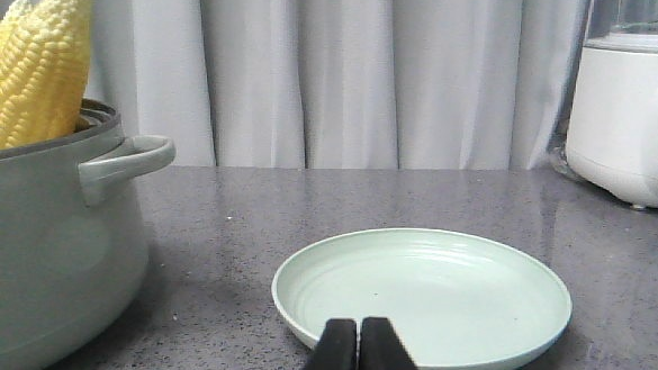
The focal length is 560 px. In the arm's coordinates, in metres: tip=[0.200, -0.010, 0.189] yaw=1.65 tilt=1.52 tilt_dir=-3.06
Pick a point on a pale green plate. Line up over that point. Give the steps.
Pale green plate: at (474, 307)
Spot straight below the gripper: below the image
Offset right in the image ~ 0.083 m
Offset up in the image ~ 0.240 m
Image right, in the arm's axes = (cos(yaw), sin(yaw)) = (cos(1.65), sin(1.65)) = (-0.079, 0.997)
Image up, in the arm's axes = (-sin(yaw), cos(yaw)) = (-0.997, -0.079)
Move = offset right * image right + offset up * image up = 0.083 * (-0.079, 0.997) + 0.240 * (-0.997, -0.079) = (-0.246, 0.064) m
Target = tip + move = (0.200, -0.010) + (-0.246, 0.064) = (-0.046, 0.054) m
Distance to move = sqrt((-0.246)**2 + 0.064**2) = 0.254 m
Already lined up (within 0.02 m)? 0.254 >= 0.02, so no
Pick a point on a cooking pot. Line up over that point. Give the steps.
Cooking pot: at (73, 245)
Spot straight below the gripper: below the image
Offset right in the image ~ -0.154 m
Offset up in the image ~ 0.179 m
Image right, in the arm's axes = (cos(yaw), sin(yaw)) = (cos(1.65), sin(1.65)) = (-0.079, 0.997)
Image up, in the arm's axes = (-sin(yaw), cos(yaw)) = (-0.997, -0.079)
Move = offset right * image right + offset up * image up = -0.154 * (-0.079, 0.997) + 0.179 * (-0.997, -0.079) = (-0.166, -0.168) m
Target = tip + move = (0.200, -0.010) + (-0.166, -0.168) = (0.034, -0.178) m
Distance to move = sqrt((-0.166)**2 + (-0.168)**2) = 0.236 m
Already lined up (within 0.02 m)? 0.236 >= 0.02, so no
